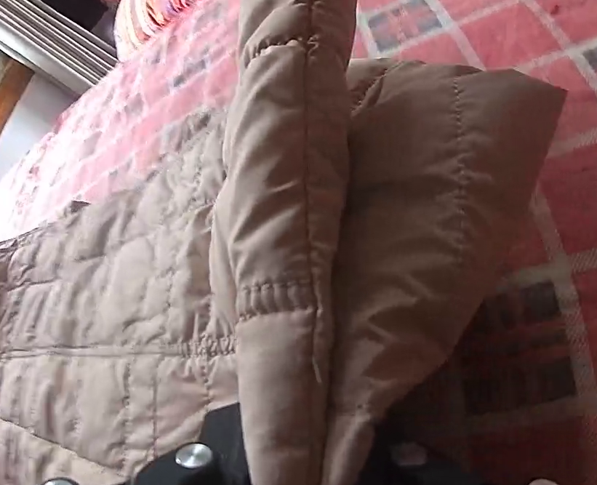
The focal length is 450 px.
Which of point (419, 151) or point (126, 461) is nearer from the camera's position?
point (419, 151)

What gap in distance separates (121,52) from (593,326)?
5.122 feet

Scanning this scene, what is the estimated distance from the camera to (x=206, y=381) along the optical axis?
0.514 feet

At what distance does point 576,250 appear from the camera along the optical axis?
13.5 centimetres

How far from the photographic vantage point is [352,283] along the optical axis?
95mm

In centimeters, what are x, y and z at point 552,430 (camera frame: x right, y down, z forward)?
(8.2, 6.0, 11.7)

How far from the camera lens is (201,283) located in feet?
0.588

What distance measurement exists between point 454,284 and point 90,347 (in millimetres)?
185

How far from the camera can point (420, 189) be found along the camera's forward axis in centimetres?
10.2

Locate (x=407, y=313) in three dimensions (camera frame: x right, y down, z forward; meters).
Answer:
(0.023, 0.015, 0.090)

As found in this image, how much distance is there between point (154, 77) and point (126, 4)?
3.608 ft

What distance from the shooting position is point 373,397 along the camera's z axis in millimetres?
81

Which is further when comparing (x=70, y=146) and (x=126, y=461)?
(x=70, y=146)

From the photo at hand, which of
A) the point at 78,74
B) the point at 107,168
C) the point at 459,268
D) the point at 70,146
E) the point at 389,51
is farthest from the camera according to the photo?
the point at 78,74

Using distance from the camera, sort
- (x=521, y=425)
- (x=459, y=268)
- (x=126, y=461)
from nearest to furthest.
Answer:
(x=459, y=268)
(x=521, y=425)
(x=126, y=461)

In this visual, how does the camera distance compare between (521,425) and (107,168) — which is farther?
(107,168)

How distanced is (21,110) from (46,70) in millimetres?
227

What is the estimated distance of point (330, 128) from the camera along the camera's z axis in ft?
0.319

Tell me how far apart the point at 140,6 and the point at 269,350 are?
1.432 metres

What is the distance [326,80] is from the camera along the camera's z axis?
99mm

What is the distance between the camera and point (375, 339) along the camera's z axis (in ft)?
0.285

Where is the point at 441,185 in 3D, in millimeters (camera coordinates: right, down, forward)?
(33, -14, 100)
